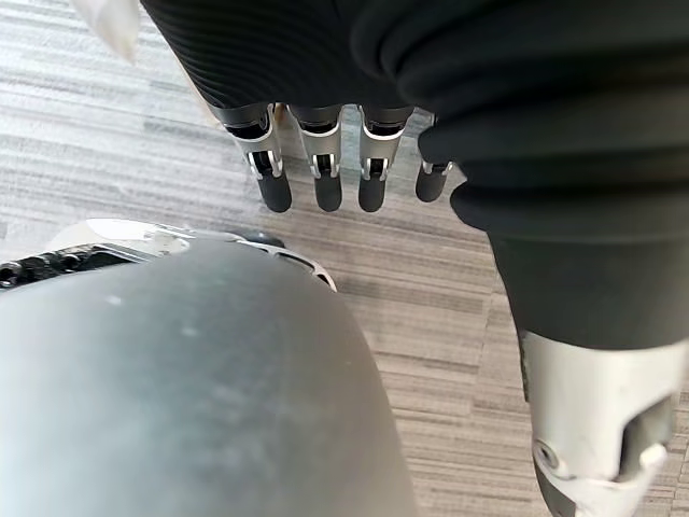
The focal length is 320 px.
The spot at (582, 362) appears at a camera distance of 0.066 m.
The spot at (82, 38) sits 0.521 m from the camera.
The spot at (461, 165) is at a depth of 0.070 m.
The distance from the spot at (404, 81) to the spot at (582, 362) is 0.067 m.
